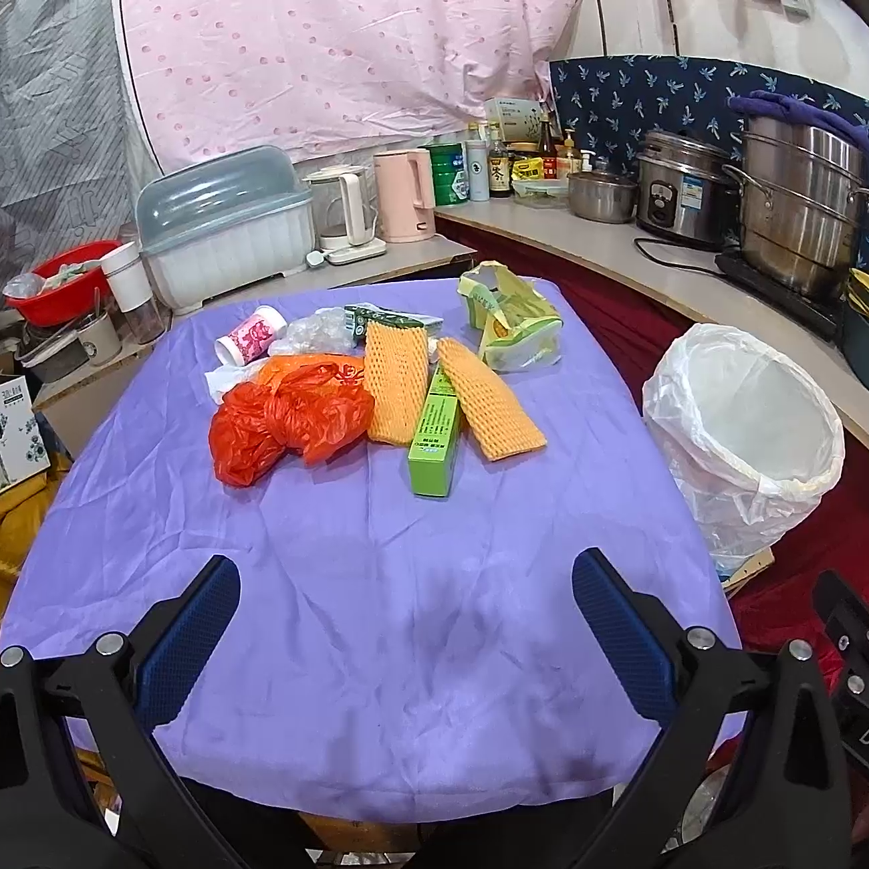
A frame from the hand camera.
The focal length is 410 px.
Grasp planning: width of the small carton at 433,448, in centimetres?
Looks like 3.3 centimetres.
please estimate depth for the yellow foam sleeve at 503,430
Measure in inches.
About 13.6 inches.
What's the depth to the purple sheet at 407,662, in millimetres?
It's roughly 235 millimetres from the lens.
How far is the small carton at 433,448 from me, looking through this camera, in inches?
Looks like 12.3 inches.
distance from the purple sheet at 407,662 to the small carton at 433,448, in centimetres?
They're about 15.8 centimetres apart.
